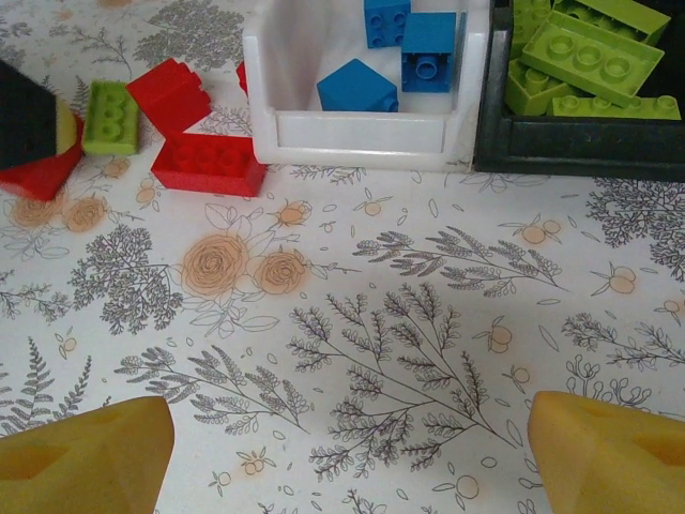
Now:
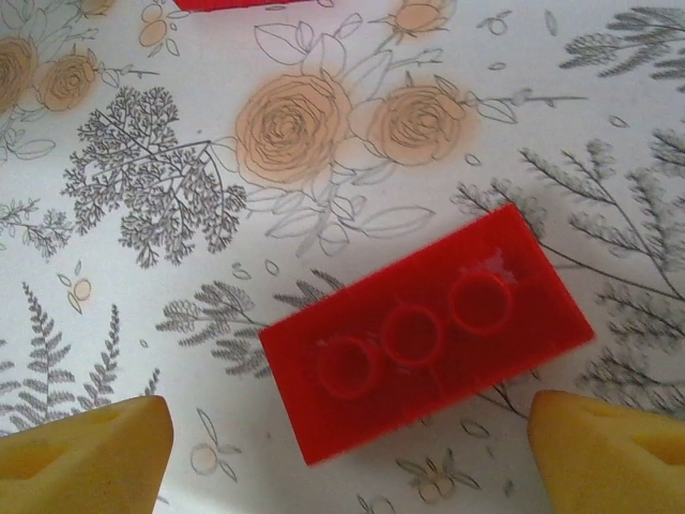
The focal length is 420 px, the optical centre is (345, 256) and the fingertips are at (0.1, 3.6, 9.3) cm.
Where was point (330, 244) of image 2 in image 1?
[223, 331]
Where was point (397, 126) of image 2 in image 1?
[270, 272]
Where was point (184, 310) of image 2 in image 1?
[133, 361]
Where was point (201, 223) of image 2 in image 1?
[154, 312]
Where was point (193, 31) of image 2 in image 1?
[169, 199]
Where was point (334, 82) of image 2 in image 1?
[242, 243]
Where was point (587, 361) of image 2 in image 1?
[337, 403]
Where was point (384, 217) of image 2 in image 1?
[254, 320]
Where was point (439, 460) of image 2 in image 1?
[258, 452]
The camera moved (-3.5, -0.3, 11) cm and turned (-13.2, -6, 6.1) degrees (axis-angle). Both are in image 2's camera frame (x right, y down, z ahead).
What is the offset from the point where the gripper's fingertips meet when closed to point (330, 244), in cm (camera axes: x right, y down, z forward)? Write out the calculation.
Same point in image 1: (223, 331)
Lens distortion: small
Without the rotation = (223, 331) rotated by (13.2, 6, -6.1) degrees = (274, 243)
Shift in x = 274 − 330 = -56 px
Pixels from centre = 274 − 345 = -71 px
Depth = (focal length × move right − pixels from centre × move ahead) / shift = (420 × (-3.5) − (-71) × 11) / (-56) = (-1470 − (-781)) / (-56) = -689 / (-56) = 12.3 cm
Right of the camera = (x − centre x) × depth / focal length = (330 − 345) × 12.3 / 420 = -0.4 cm
Down from the camera = (y − centre y) × depth / focal length = (244 − 256) × 12.3 / 420 = -0.4 cm
From the fingertips = (right, down, depth) − fingertips = (-0.4, -0.4, 12.3) − (0.1, 3.6, 9.3) = (-0.5, -4.0, 3.0) cm
Between the fingers? no
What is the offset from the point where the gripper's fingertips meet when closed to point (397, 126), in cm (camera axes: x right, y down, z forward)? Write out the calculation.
Same point in image 1: (270, 272)
Lens distortion: small
Without the rotation = (270, 272) rotated by (13.2, 6, -6.1) degrees = (311, 180)
Shift in x = 311 − 397 = -86 px
Pixels from centre = 311 − 345 = -34 px
Depth = (focal length × move right − pixels from centre × move ahead) / shift = (420 × (-3.5) − (-34) × 11) / (-86) = (-1470 − (-374)) / (-86) = -1096 / (-86) = 12.7 cm
Right of the camera = (x − centre x) × depth / focal length = (397 − 345) × 12.7 / 420 = 1.6 cm
Down from the camera = (y − centre y) × depth / focal length = (126 − 256) × 12.7 / 420 = -3.9 cm
From the fingertips = (right, down, depth) − fingertips = (1.6, -3.9, 12.7) − (0.1, 3.6, 9.3) = (1.5, -7.5, 3.4) cm
Between the fingers? no
